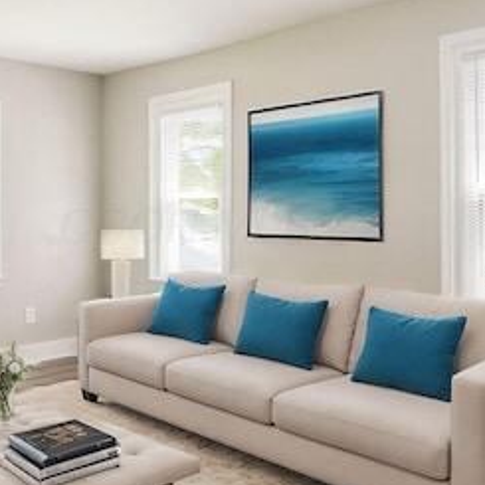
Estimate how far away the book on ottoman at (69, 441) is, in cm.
218.0
